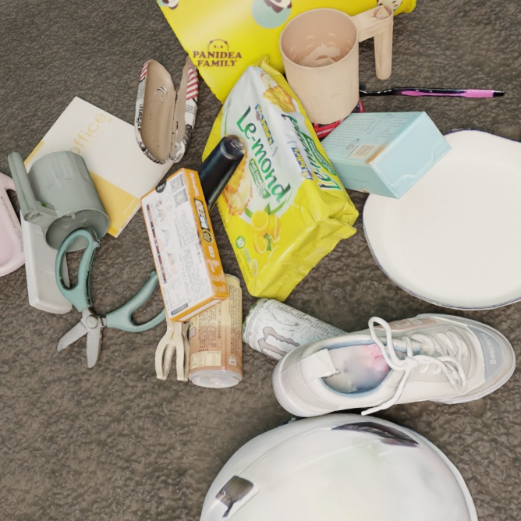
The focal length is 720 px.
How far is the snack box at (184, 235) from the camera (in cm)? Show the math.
Edges: (167, 178), (199, 313)
Real span across the line of sight ≈ 15.1 cm
Span in the image = √((199 - 167)² + (313 - 178)²) = 139 px
Distance = focal length × real span / span in the image = 720 × 15.1 / 139 = 78.2 cm
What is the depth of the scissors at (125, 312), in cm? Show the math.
Edges: (90, 229), (90, 368)
Real span across the line of sight ≈ 16.5 cm
Span in the image = 368 - 229 = 139 px
Distance = focal length × real span / span in the image = 720 × 16.5 / 139 = 85.5 cm
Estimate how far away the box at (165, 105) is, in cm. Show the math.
Edges: (187, 57), (179, 161)
Real span across the line of sight ≈ 13.6 cm
Span in the image = √((187 - 179)² + (161 - 57)²) = 104 px
Distance = focal length × real span / span in the image = 720 × 13.6 / 104 = 94.2 cm
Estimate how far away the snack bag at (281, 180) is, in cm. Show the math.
Edges: (264, 59), (281, 300)
Real span across the line of sight ≈ 27.0 cm
Span in the image = √((281 - 264)² + (300 - 59)²) = 242 px
Distance = focal length × real span / span in the image = 720 × 27.0 / 242 = 80.3 cm
